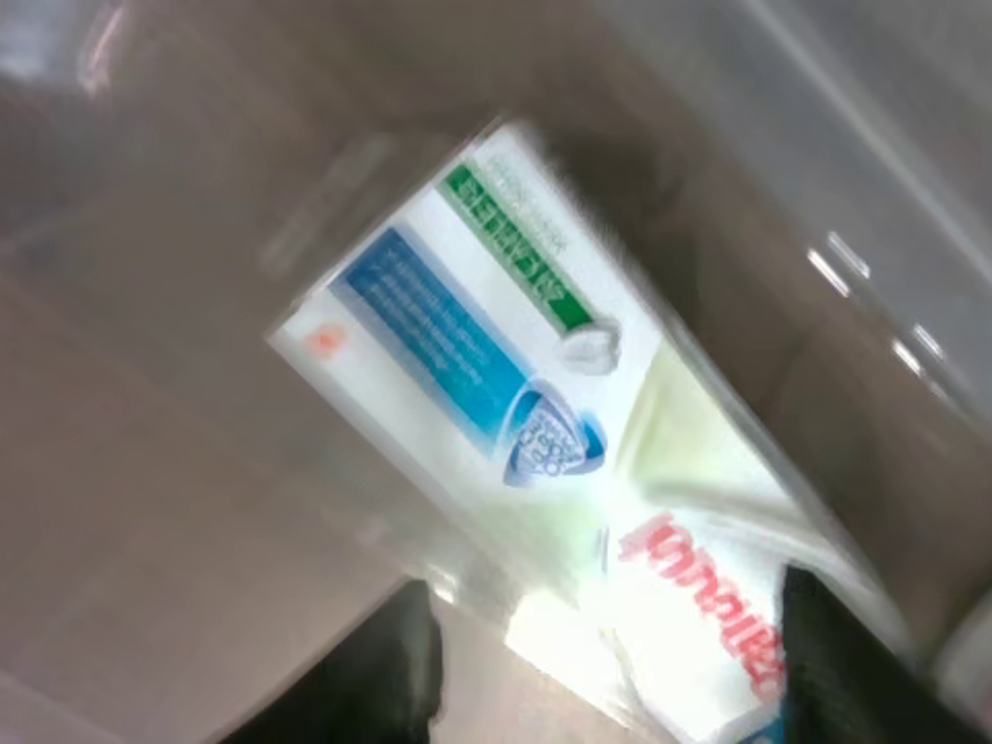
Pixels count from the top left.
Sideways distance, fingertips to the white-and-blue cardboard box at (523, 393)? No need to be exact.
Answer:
left: 1 centimetre
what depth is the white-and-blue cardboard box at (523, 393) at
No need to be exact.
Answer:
11 centimetres
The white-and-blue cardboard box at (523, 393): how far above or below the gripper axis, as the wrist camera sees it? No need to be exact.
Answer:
up: 2 centimetres
